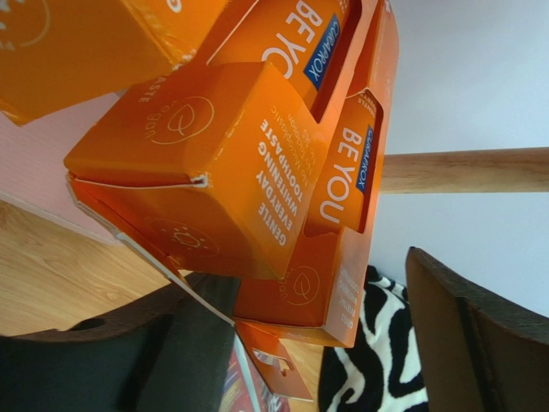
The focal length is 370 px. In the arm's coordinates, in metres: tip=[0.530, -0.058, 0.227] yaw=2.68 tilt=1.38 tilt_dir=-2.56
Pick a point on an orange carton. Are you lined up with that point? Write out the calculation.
Orange carton: pixel (301, 306)
Spot straight below the gripper: (5, 254)
Error right in the image ≈ -0.034 m (as if seen from straight overhead; perspective puts the point's pixel right of the landing spot)
Error up in the image ≈ -0.016 m
Image right, in the arm's axes = (cos(yaw), sin(yaw)) = (cos(2.68), sin(2.68)) = (-0.895, 0.445)
Image up, in the arm's axes = (-sin(yaw), cos(yaw)) = (-0.445, -0.895)
Move = error right × image right + error up × image up = -0.034 × (-0.895, 0.445) + (-0.016) × (-0.445, -0.895) = (0.038, -0.001) m
Target = tip + move = (0.530, -0.058) + (0.038, -0.001) = (0.568, -0.059) m
Length of the move = √(0.038² + (-0.001)²) = 0.038 m
Lined up (within 0.02 m)? 0.038 ≥ 0.02, so no
